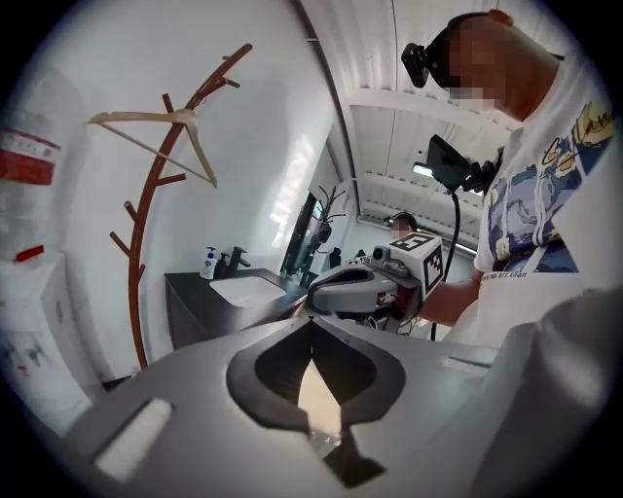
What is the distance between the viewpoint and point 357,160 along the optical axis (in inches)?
91.26

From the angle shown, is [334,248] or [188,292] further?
[334,248]

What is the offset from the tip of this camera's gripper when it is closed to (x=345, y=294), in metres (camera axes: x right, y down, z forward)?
(0.027, -0.004, 0.035)

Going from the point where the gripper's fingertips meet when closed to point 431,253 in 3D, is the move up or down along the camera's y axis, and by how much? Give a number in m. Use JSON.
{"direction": "up", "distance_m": 0.046}

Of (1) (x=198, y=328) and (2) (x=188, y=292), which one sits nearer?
(1) (x=198, y=328)

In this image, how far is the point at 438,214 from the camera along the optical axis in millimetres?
3095

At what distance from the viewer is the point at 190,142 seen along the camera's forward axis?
449 millimetres

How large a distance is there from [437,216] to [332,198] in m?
3.614

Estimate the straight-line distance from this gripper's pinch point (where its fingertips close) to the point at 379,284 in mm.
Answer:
77

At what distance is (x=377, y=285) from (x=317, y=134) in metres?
1.663

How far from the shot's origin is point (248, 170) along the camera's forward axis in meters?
0.800

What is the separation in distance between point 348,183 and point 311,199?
138.1cm

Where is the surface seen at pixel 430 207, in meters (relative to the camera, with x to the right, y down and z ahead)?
(2.965, -0.968, 2.974)

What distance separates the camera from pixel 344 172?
2.712 metres

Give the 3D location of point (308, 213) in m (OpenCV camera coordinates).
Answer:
(-0.038, -0.517, 2.238)

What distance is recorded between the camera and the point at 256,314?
22.81 inches

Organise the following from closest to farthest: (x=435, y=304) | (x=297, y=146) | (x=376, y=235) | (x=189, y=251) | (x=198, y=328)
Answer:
(x=435, y=304)
(x=198, y=328)
(x=189, y=251)
(x=297, y=146)
(x=376, y=235)

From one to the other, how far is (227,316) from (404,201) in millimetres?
4259

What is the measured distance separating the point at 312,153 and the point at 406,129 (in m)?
1.323

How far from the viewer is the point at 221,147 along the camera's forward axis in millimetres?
589

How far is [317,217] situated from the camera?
100.54 inches

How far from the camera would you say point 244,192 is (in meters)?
0.835

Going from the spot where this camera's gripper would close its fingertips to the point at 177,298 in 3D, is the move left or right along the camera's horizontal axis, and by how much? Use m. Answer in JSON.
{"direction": "left", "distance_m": 0.534}

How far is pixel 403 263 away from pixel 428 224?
4.968 meters

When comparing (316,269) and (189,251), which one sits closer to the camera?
(189,251)

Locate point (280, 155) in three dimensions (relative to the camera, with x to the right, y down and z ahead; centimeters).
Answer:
(-22.3, -69.0, 98.8)

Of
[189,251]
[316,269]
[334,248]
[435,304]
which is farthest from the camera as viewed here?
[334,248]
